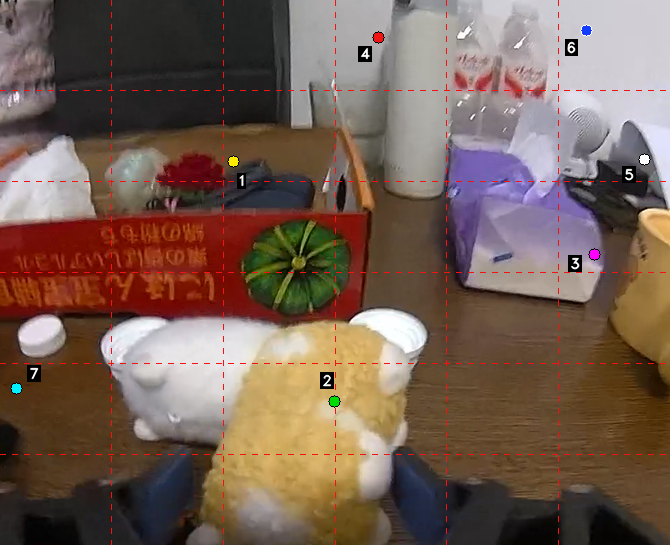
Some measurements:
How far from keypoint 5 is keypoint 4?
about 36.1 centimetres
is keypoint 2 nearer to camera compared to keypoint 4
yep
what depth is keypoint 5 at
about 54.0 centimetres
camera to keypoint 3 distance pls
about 30.9 centimetres
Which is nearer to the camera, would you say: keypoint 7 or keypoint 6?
keypoint 7
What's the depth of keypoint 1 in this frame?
about 46.0 centimetres
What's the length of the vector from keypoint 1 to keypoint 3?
about 32.3 centimetres
